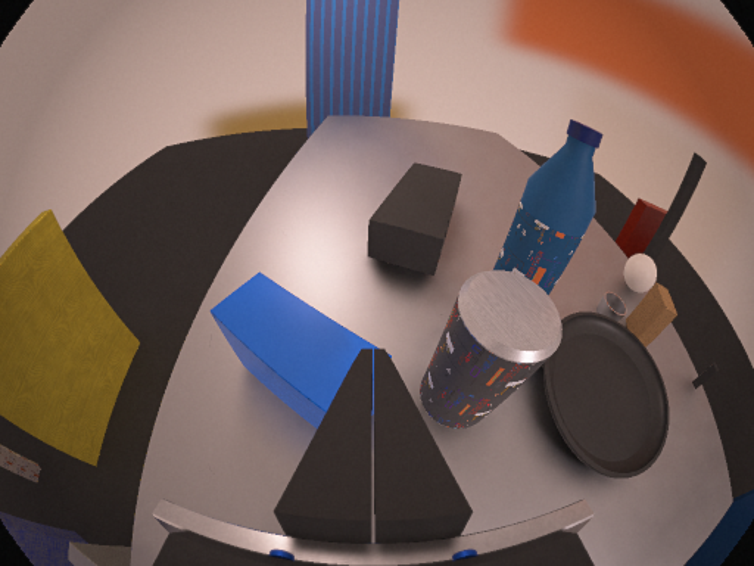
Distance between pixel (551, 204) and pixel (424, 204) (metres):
0.184
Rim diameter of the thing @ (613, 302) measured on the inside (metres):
0.039
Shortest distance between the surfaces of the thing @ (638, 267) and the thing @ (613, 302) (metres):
0.085
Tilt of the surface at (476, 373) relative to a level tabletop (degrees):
90
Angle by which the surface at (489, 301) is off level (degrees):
0
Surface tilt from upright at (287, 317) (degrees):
90
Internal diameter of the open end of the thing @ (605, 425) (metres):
0.195
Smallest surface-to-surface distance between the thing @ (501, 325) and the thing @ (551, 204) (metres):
0.068
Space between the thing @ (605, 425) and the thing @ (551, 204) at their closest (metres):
0.026
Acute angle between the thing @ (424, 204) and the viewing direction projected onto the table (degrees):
17
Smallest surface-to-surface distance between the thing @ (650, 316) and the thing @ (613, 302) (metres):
0.021
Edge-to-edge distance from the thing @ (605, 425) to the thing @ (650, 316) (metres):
0.007
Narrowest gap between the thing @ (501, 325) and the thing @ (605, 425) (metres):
0.051
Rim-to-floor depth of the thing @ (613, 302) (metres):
0.022
